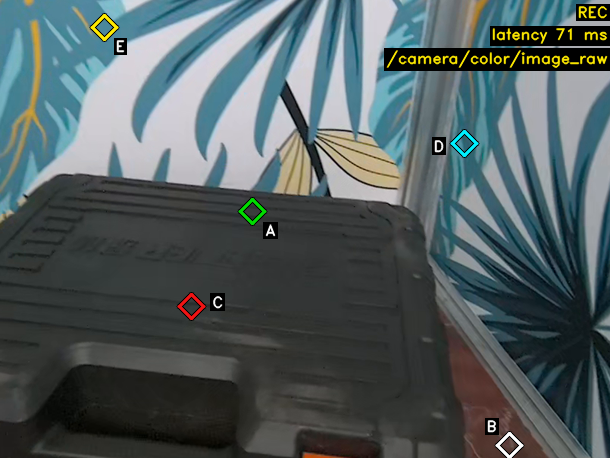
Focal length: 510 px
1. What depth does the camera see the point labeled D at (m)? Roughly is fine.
0.56
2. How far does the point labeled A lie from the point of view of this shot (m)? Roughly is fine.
0.46
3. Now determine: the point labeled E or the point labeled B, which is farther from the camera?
point labeled E
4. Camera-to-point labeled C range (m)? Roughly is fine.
0.35
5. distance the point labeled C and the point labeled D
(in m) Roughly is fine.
0.36
